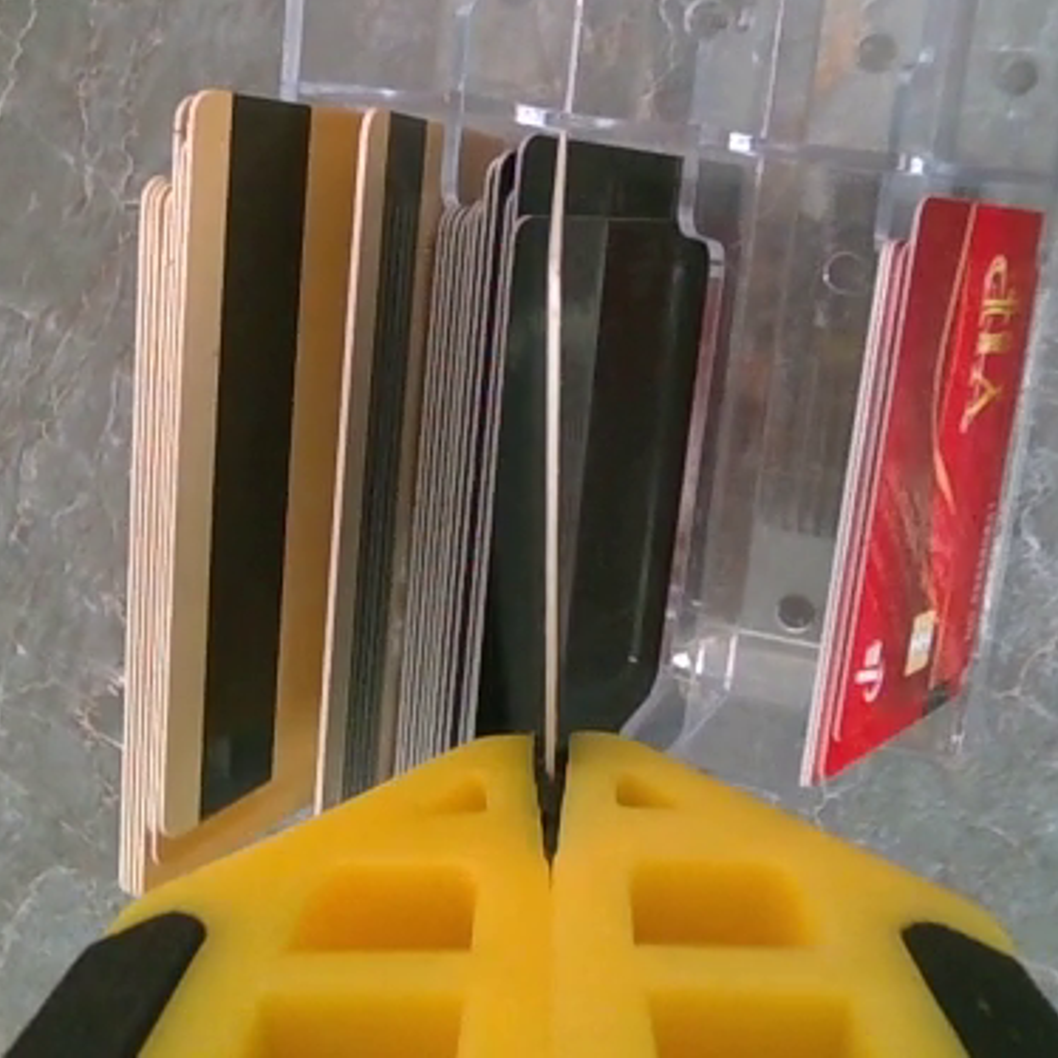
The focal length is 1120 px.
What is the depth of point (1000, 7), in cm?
19.8
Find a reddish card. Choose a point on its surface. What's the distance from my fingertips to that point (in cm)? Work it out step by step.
Where the fingertips would meet: pixel (549, 793), depth ≈ 9.4 cm
Reddish card: pixel (940, 391), depth ≈ 17.6 cm
Forward = object depth − fingertip depth = 17.6 − 9.4 = 8.2 cm
Right of the fingertips ≈ 6.3 cm
Down from the fingertips ≈ -3.3 cm
Total distance = √(forward² + right² + down²) = √(8.2² + 6.3² + (-3.3)²) = 10.9 cm
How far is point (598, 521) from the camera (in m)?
0.146
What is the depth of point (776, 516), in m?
0.223
